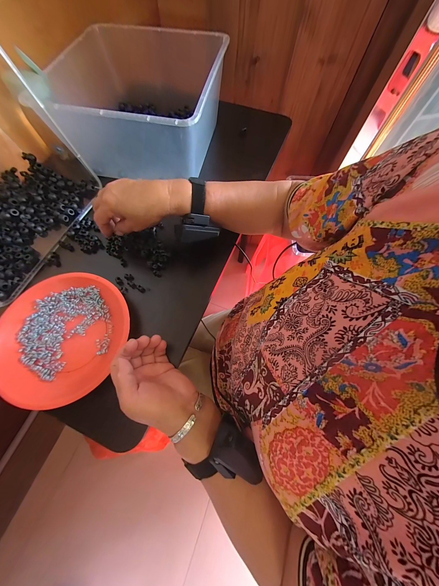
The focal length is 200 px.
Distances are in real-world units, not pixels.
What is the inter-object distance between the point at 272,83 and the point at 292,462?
0.803 metres

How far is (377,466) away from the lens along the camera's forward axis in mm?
135

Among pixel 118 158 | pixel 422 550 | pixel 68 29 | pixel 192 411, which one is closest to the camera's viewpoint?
pixel 422 550

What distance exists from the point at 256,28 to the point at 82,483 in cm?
188.4

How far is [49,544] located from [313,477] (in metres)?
1.384

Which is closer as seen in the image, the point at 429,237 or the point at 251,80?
the point at 429,237

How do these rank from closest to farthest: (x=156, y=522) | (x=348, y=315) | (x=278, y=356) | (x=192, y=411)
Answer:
(x=348, y=315), (x=278, y=356), (x=192, y=411), (x=156, y=522)

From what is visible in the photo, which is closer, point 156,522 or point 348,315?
point 348,315

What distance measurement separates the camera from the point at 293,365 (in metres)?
0.199

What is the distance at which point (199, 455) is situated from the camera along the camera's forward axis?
225 mm

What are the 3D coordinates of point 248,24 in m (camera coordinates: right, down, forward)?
(0.065, -0.599, 0.455)

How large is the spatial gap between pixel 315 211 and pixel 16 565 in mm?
1582

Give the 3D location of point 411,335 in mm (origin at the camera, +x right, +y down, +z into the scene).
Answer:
(126, 28, 134)

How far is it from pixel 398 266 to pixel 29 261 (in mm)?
514

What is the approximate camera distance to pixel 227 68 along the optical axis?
1.653ft

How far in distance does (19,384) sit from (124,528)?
1.278m

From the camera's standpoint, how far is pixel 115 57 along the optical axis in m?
0.467

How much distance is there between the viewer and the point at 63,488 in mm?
1015

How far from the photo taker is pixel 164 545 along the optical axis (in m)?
1.022

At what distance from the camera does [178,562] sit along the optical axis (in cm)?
99.1

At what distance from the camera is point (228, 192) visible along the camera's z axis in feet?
1.043

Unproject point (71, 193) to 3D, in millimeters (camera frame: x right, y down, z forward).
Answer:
(-301, -202, 413)

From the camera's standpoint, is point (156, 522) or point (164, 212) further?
point (156, 522)
